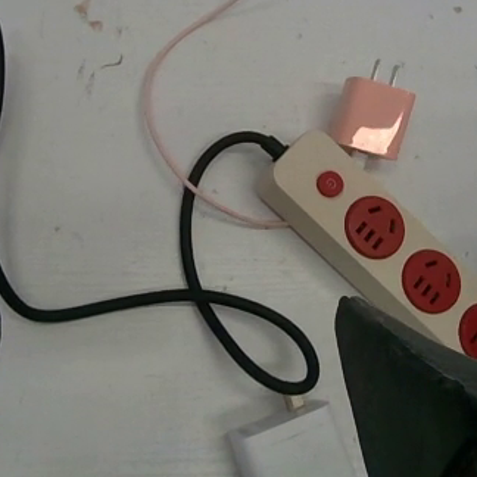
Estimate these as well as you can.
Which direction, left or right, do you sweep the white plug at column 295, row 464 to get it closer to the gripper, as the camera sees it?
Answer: Left
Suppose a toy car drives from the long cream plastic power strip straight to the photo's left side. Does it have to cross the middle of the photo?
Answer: Yes
